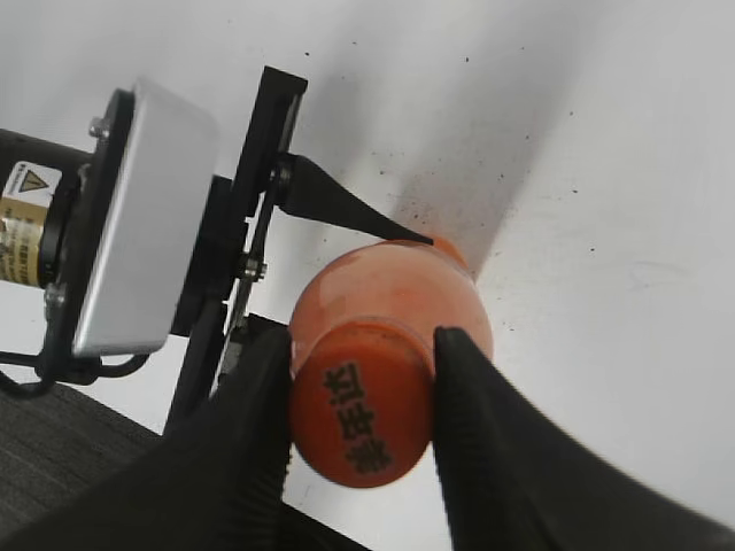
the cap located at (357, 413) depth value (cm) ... 11
